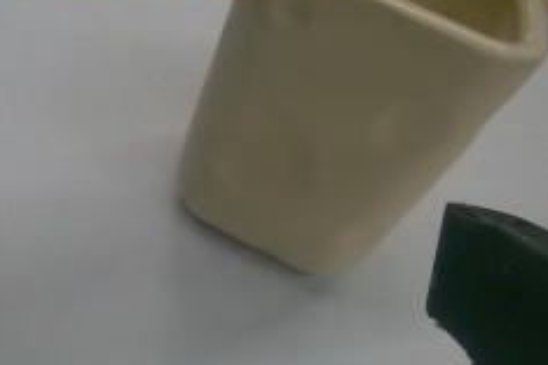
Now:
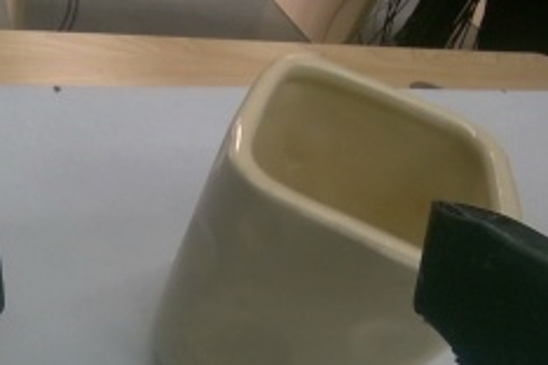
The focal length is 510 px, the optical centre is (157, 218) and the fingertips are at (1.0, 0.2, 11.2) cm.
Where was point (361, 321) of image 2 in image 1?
[387, 112]
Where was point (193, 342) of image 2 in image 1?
[218, 169]
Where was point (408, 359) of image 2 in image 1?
[437, 156]
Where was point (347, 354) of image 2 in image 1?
[370, 156]
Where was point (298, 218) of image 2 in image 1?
out of view
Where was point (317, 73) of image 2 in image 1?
out of view
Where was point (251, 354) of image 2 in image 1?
[275, 171]
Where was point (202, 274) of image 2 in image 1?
[230, 83]
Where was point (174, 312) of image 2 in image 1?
[200, 139]
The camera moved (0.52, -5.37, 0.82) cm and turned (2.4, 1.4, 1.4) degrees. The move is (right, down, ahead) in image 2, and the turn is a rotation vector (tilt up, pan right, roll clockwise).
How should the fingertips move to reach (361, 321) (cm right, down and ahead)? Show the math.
Same point in image 1: (387, 112)
Lens distortion: small
With the camera's turn undone = (387, 112) rotated by (-2.4, -1.4, -1.4) degrees = (368, 130)
Parallax in y = 130 − 321 = -191 px
Pixels from centre = 130 − 218 = -88 px
Depth = (focal length × move down − pixels from centre × move ahead) ÷ parallax = (510 × (-5.37) − (-88) × 0.82) ÷ (-191) = (-2738.7 − (-72.16)) ÷ (-191) = -2666.54 ÷ (-191) = 14.0 cm
Right of the camera = (x − centre x) × depth ÷ focal length = (361 − 157) × 14.0 ÷ 510 = 5.6 cm
Down from the camera = (y − centre y) × depth ÷ focal length = (321 − 218) × 14.0 ÷ 510 = 2.8 cm
Offset = (right, down, depth) − fingertips = (5.6, 2.8, 14.0) − (1.0, 0.2, 11.2) = (4.6, 2.6, 2.8) cm
If I closed now, would that point be between the fingertips? no
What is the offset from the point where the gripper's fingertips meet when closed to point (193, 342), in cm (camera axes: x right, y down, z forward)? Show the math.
Same point in image 1: (218, 169)
Lens distortion: small
With the camera's turn undone = (218, 169) rotated by (-2.4, -1.4, -1.4) degrees = (204, 189)
Parallax in y = 189 − 342 = -153 px
Pixels from centre = 189 − 218 = -29 px
Depth = (focal length × move down − pixels from centre × move ahead) ÷ parallax = (510 × (-5.37) − (-29) × 0.82) ÷ (-153) = (-2738.7 − (-23.78)) ÷ (-153) = -2714.92 ÷ (-153) = 17.7 cm
Right of the camera = (x − centre x) × depth ÷ focal length = (193 − 157) × 17.7 ÷ 510 = 1.2 cm
Down from the camera = (y − centre y) × depth ÷ focal length = (342 − 218) × 17.7 ÷ 510 = 4.3 cm
Offset = (right, down, depth) − fingertips = (1.2, 4.3, 17.7) − (1.0, 0.2, 11.2) = (0.2, 4.1, 6.5) cm
If I closed now, would that point be between the fingertips? no
